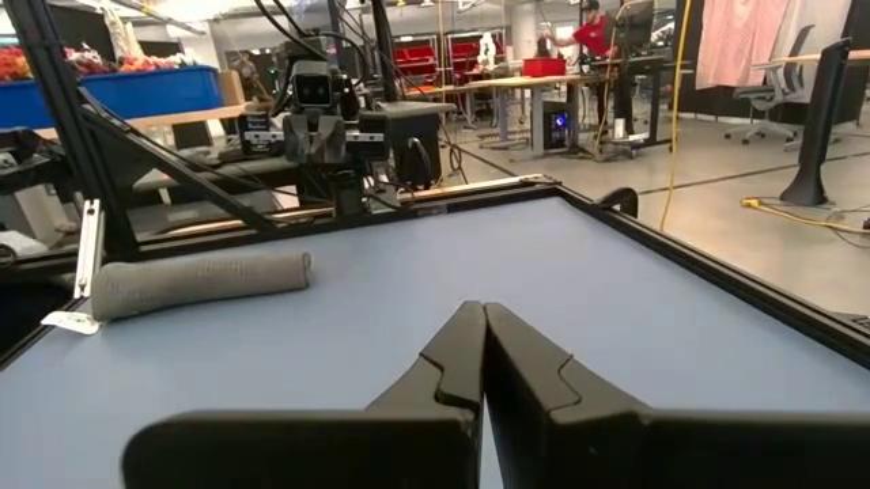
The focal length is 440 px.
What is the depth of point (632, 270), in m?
0.494
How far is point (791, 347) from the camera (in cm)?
34.0
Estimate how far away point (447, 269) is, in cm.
55.2
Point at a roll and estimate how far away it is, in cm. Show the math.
Position in the image: (196, 283)
Edge pixels: (196, 257), (203, 302)
Span in pixels = sqrt((203 - 196)**2 + (302 - 257)**2) = 46 px
Actual span ~ 5.4 cm
Distance from the camera = focal length * actual span / span in pixels = 440 * 5.4 / 46 = 51.7 cm
